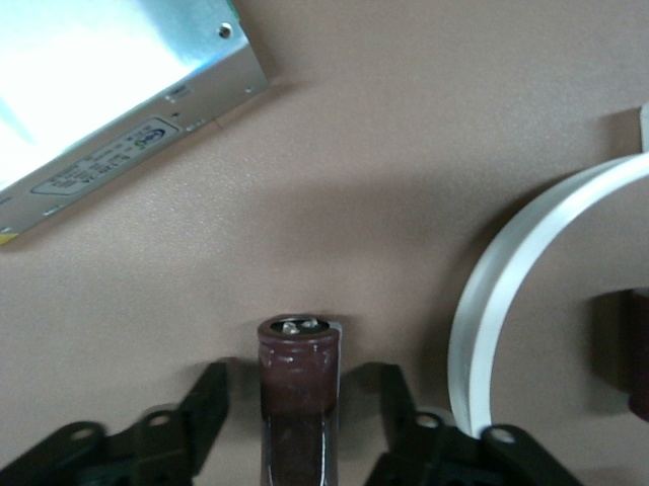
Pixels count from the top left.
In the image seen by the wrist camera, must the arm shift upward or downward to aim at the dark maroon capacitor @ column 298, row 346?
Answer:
up
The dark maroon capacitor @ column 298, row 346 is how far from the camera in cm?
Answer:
12.9
